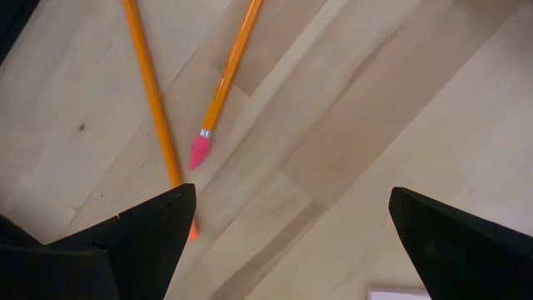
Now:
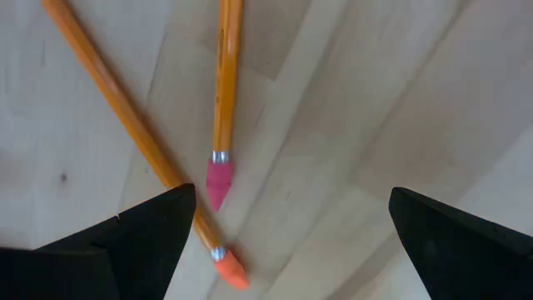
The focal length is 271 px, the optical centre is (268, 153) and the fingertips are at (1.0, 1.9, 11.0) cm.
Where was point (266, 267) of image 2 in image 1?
[212, 227]
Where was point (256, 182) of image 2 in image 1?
[223, 156]
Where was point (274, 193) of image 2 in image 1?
[232, 168]
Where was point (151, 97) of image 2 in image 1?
[172, 85]
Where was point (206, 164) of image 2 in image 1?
[193, 135]
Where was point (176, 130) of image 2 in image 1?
[180, 109]
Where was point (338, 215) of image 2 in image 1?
[269, 192]
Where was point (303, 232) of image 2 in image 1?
[244, 202]
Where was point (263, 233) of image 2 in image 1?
[218, 197]
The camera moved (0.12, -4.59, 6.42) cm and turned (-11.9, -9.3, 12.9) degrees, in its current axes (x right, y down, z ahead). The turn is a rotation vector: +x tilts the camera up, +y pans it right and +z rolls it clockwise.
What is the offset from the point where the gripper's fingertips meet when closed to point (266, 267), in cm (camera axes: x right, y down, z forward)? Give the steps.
In image 1: (212, 227)
Lens distortion: small
Corrected for the turn = (212, 227) rotated by (11.9, 9.3, -12.9) degrees = (269, 174)
Shift in y = 174 - 267 = -93 px
Pixels from centre = 174 - 153 = 21 px
Depth = (focal length * move down - pixels from centre * move ahead) / shift = (271 * (-4.59) - 21 * 6.42) / (-93) = (-1243.89 - 134.82) / (-93) = -1378.71 / (-93) = 14.8 cm
Right of the camera = (x - centre x) * depth / focal length = (266 - 268) * 14.8 / 271 = -0.1 cm
Down from the camera = (y - centre y) * depth / focal length = (267 - 153) * 14.8 / 271 = 6.2 cm
From the fingertips = (right, down, depth) - fingertips = (-0.1, 6.2, 14.8) - (1.0, 1.9, 11.0) = (-1.1, 4.3, 3.8) cm
Between the fingers? no
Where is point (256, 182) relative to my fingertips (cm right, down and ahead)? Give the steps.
In image 1: (223, 156)
Lens distortion: small
Corrected for the turn = (223, 156) rotated by (11.9, 9.3, -12.9) degrees = (262, 105)
Shift in y = 105 - 182 = -77 px
Pixels from centre = 105 - 153 = -48 px
Depth = (focal length * move down - pixels from centre * move ahead) / shift = (271 * (-4.59) - (-48) * 6.42) / (-77) = (-1243.89 - (-308.16)) / (-77) = -935.73 / (-77) = 12.2 cm
Right of the camera = (x - centre x) * depth / focal length = (256 - 268) * 12.2 / 271 = -0.5 cm
Down from the camera = (y - centre y) * depth / focal length = (182 - 153) * 12.2 / 271 = 1.3 cm
From the fingertips = (right, down, depth) - fingertips = (-0.5, 1.3, 12.2) - (1.0, 1.9, 11.0) = (-1.5, -0.6, 1.2) cm
Between the fingers? maybe
